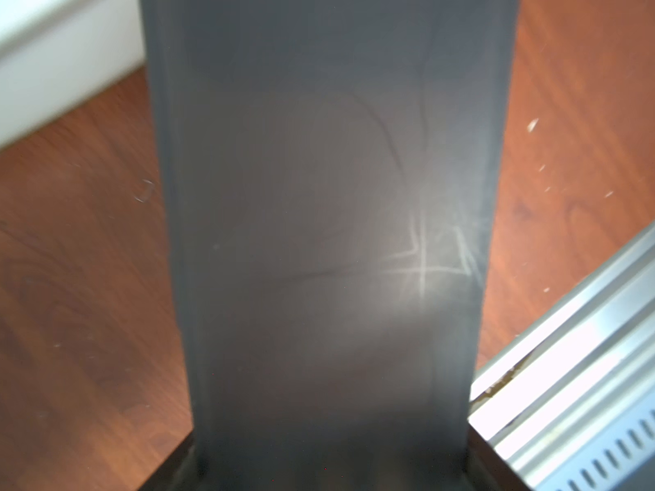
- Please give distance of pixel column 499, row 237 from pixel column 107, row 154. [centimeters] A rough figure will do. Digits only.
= 27
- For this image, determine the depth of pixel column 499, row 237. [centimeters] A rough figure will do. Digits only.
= 19
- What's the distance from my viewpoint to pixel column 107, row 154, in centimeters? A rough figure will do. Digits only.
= 18
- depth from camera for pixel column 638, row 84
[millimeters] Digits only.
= 188
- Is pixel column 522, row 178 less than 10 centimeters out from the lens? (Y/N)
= N
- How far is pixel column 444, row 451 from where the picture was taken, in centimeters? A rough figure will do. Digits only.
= 7
